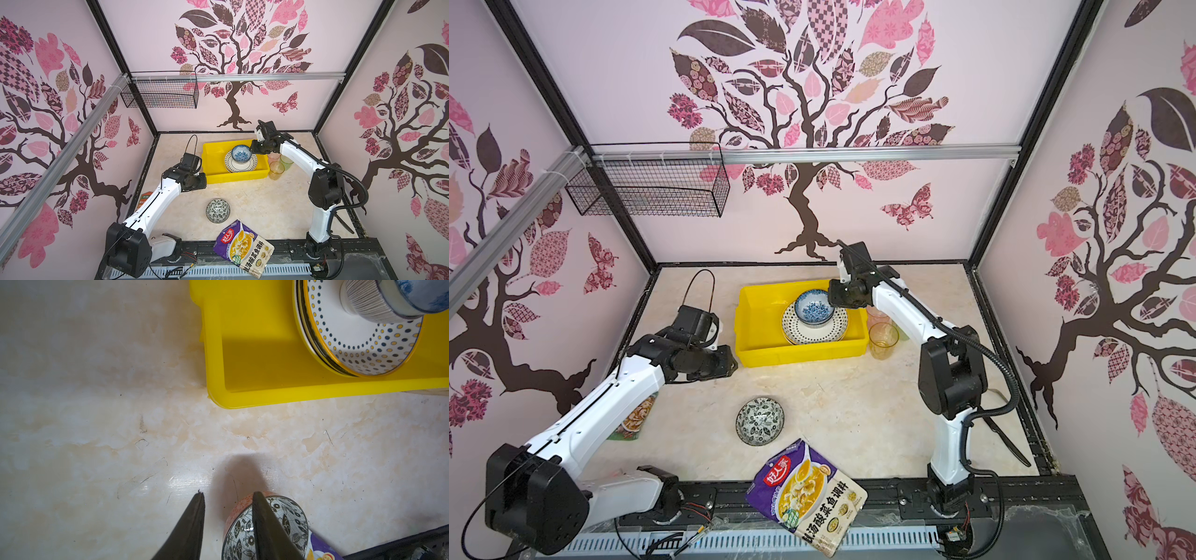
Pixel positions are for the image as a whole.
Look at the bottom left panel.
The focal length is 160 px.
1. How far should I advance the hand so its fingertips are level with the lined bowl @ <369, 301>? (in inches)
5.5 in
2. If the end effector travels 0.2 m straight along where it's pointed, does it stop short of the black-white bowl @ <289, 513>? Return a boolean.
false
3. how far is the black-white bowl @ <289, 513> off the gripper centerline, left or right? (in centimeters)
right: 9.0 cm
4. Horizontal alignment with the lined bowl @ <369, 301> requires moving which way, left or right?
right
